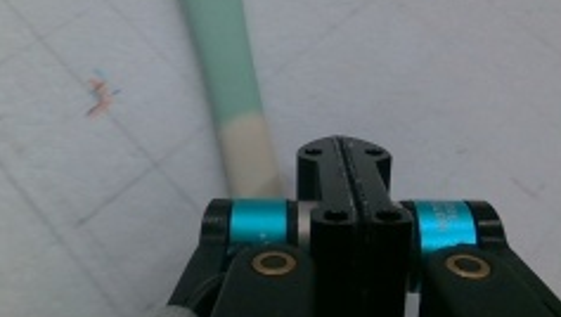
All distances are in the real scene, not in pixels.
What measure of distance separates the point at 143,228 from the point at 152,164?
1.5cm

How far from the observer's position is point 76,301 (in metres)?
0.10

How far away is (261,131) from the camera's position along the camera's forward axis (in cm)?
12.1

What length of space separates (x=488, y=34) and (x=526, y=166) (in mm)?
39

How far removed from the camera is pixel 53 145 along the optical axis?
4.58 inches

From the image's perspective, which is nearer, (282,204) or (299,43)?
(282,204)

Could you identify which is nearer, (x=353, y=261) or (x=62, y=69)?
(x=353, y=261)

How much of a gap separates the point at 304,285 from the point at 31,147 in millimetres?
79

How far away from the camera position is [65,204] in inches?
4.36

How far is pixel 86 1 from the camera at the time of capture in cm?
13.5

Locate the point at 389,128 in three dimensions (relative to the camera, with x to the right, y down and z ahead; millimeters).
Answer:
(26, -7, 124)

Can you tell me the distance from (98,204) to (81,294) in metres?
0.02

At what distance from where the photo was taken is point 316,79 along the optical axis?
12.9 centimetres

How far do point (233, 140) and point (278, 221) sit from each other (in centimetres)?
4.2

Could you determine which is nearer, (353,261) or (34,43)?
(353,261)

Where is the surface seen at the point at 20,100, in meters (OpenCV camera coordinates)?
(-0.061, -0.014, 0.121)

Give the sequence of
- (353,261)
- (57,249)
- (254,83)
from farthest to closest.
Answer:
(254,83) > (57,249) > (353,261)

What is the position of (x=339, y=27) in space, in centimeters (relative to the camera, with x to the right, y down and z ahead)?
(1.6, -3.5, 13.6)

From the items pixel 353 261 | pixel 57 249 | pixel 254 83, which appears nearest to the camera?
pixel 353 261

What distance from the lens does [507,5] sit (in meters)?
0.14

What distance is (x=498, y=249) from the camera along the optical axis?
79 millimetres

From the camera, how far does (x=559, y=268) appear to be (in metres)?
0.11
